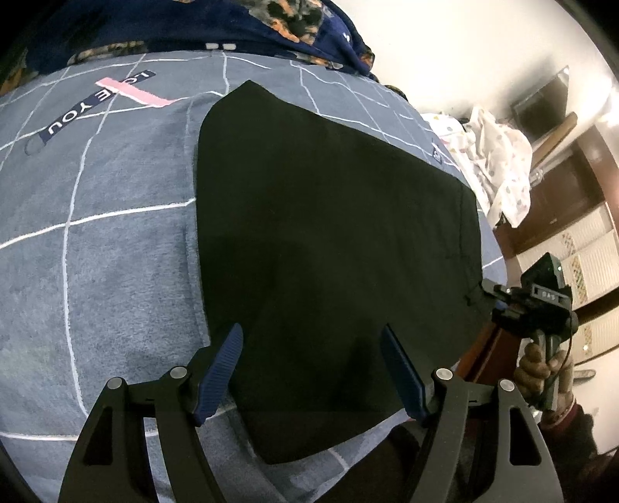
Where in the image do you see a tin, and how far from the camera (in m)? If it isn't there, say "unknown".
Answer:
unknown
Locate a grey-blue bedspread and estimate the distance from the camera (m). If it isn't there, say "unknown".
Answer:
x=115, y=252, 0.102 m
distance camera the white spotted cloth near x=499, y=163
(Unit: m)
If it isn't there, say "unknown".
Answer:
0.692 m
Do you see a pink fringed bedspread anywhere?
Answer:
Nope
